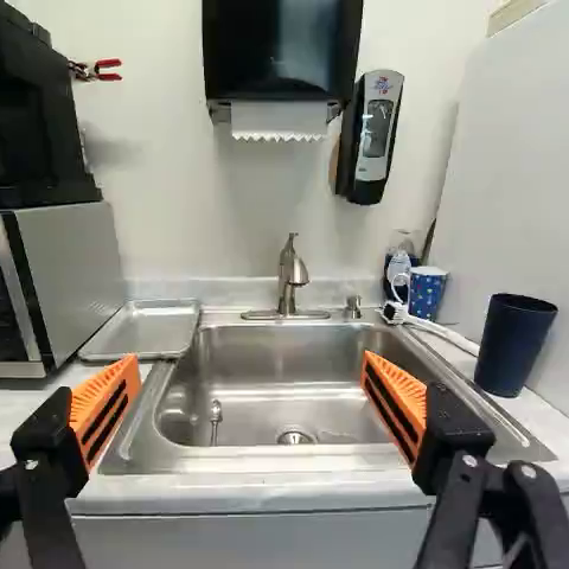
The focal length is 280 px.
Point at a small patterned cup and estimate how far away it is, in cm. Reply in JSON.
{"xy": [426, 298], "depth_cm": 74.5}
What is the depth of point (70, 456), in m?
0.114
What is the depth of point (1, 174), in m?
0.556
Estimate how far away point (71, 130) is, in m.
0.604
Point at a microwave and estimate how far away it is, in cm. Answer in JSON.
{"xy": [65, 267], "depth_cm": 55.8}
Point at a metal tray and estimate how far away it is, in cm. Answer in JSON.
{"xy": [144, 328], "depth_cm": 76.3}
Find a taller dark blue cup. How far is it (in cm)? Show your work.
Position in the image: (512, 344)
Opposite edges: (496, 395), (526, 297)
Size in pixels = √((526 − 496)² + (395 − 297)²) = 102 px
Real size ≈ 18.2 cm
Distance = focal length × real size / size in pixels = 280 × 18.2 / 102 = 50.0 cm
